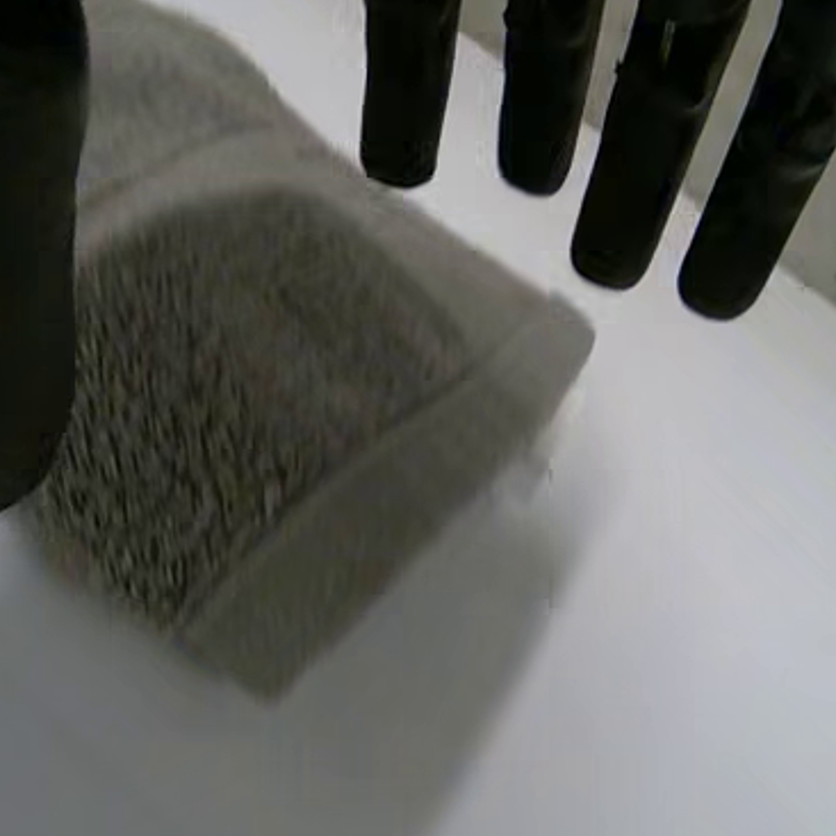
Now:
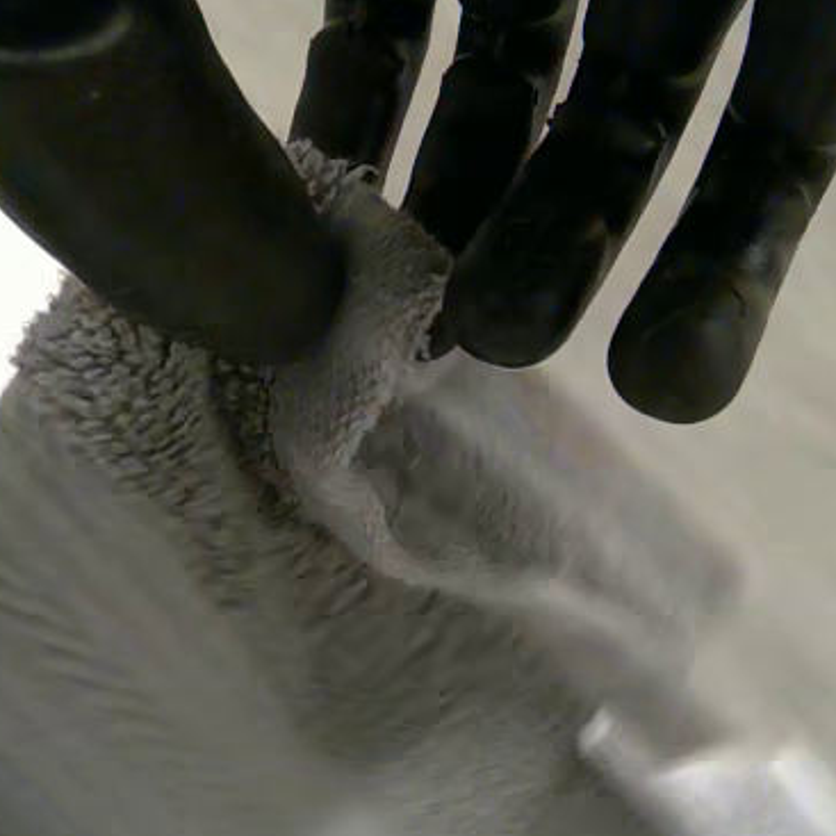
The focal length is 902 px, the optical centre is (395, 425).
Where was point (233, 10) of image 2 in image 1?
out of view
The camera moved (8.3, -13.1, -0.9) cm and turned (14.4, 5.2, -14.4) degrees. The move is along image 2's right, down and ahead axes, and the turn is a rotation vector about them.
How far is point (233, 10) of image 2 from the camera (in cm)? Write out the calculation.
In image 1: out of view, so can't triangulate
Depth ≈ 69.5 cm
